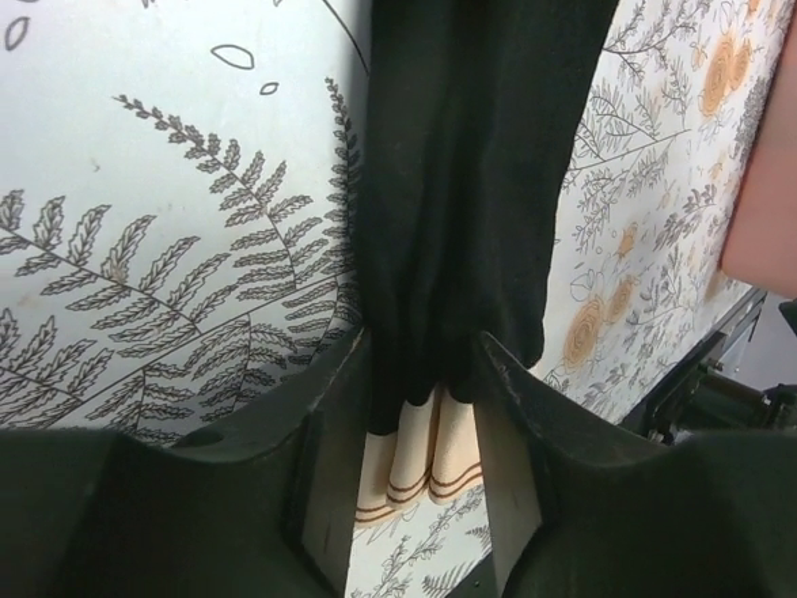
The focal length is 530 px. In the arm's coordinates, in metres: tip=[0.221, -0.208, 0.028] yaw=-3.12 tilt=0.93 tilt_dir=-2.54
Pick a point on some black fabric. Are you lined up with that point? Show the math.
Black fabric: pixel (486, 40)
Where the gripper would land if it went straight down: (418, 341)
Error right in the image: about 0.020 m
Error up in the image: about 0.078 m
Image right, in the arm's axes = (cos(yaw), sin(yaw)) = (cos(-3.12), sin(-3.12)) = (-1.000, -0.022)
Image up, in the arm's axes = (-sin(yaw), cos(yaw)) = (0.022, -1.000)
Move = error right * image right + error up * image up = 0.020 * (-1.000, -0.022) + 0.078 * (0.022, -1.000) = (-0.018, -0.078) m
New position = tip + move = (0.221, -0.208) + (-0.018, -0.078) = (0.203, -0.286) m
Distance to move = sqrt((-0.018)^2 + (-0.078)^2) = 0.080 m
Lined up (within 0.02 m)? 0.080 >= 0.02, so no
